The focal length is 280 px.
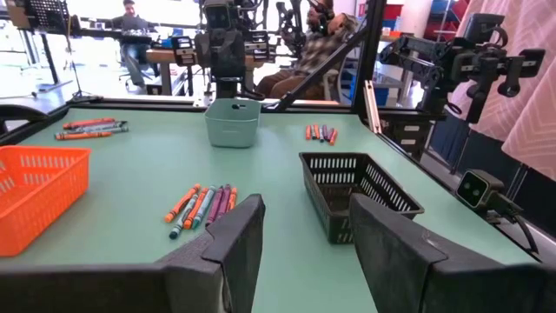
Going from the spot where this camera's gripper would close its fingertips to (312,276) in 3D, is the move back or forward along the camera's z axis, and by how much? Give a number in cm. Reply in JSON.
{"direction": "forward", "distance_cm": 17.1}

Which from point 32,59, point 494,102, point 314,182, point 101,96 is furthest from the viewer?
point 32,59

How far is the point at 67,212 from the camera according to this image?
338 millimetres

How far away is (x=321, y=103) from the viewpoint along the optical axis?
793mm

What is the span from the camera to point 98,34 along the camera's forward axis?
8.580 feet

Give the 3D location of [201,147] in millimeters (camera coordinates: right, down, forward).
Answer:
(-152, -23, 537)

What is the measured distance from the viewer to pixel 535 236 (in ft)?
1.17

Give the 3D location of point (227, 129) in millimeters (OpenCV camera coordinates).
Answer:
(-99, -54, 520)

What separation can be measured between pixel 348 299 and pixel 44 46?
363.9cm

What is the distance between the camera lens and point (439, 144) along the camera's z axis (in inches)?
99.33

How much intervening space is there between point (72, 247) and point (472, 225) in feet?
1.59

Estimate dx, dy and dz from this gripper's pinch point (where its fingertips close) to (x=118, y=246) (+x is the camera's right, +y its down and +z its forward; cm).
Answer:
(-18.2, 7.3, 18.7)

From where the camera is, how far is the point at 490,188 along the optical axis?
37.3 cm

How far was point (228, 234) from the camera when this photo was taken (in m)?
0.07

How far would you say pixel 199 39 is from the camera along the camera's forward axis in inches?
21.07

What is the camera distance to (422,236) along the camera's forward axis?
7.0 centimetres

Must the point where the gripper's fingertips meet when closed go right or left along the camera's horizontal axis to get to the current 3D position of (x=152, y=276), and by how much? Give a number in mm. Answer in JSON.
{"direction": "left", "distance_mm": 26}

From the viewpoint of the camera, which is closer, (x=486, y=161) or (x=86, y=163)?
(x=86, y=163)

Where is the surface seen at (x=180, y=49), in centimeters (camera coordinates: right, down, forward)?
(-19.4, -21.3, 54.0)

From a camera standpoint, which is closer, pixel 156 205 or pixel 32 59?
pixel 156 205

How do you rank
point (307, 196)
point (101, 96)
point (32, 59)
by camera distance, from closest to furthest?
point (307, 196) → point (101, 96) → point (32, 59)

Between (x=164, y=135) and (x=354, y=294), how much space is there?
0.48 meters

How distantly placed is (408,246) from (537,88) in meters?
2.24

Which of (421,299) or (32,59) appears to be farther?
(32,59)

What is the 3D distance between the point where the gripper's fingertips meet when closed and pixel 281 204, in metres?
0.29

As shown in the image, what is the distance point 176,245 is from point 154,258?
0.086ft

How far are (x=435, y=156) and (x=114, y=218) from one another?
9.002 feet
